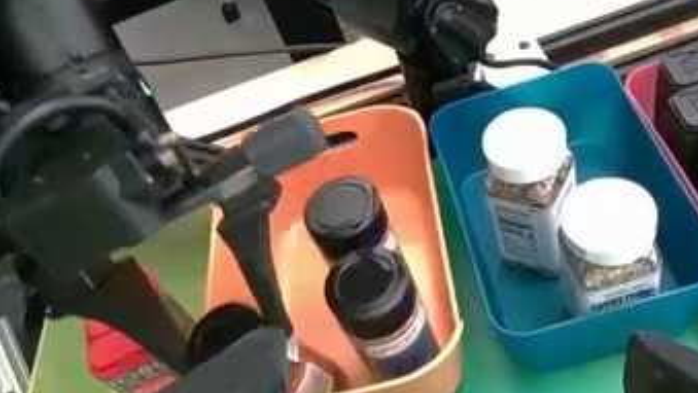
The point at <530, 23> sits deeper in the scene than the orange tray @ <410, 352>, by 0.25 m.
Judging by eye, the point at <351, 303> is 0.33 m from the camera.
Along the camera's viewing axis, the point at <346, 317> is 0.33 m out.
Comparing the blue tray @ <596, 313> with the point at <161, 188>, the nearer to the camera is the point at <161, 188>.
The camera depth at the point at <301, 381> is 0.36 m.
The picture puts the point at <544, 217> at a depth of 0.38 m.
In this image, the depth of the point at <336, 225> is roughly 0.37 m.
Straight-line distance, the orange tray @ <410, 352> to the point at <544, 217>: 0.11 m.
